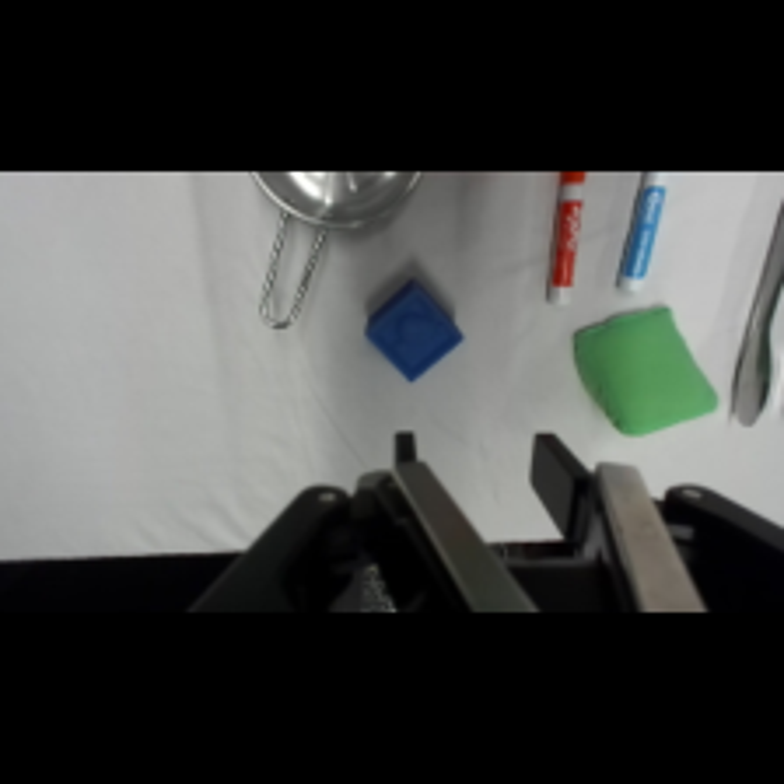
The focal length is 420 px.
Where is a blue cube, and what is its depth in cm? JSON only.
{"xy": [414, 330], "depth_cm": 33.3}
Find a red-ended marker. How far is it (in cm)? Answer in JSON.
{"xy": [565, 236], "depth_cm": 34.5}
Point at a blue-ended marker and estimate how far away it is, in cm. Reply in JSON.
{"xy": [642, 232], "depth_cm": 34.5}
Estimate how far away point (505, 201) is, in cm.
34.7
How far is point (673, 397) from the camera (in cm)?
35.3
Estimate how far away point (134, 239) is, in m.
0.351
